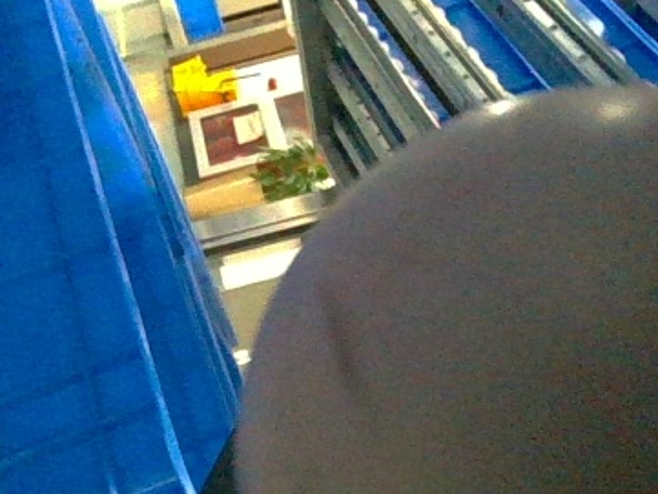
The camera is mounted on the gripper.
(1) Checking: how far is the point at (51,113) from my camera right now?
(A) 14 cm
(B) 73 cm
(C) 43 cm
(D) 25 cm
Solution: (C) 43 cm
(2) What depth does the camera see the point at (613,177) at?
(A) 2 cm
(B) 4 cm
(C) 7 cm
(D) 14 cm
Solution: (C) 7 cm
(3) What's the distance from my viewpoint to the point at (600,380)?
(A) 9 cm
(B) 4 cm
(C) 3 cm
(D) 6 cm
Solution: (D) 6 cm
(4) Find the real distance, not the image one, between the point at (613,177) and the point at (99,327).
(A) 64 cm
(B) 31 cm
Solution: (B) 31 cm
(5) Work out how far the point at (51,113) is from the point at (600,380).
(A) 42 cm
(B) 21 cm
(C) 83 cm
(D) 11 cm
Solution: (A) 42 cm
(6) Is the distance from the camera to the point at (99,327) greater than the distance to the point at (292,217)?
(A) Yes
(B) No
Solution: (B) No
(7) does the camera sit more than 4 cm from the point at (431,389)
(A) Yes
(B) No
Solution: (A) Yes
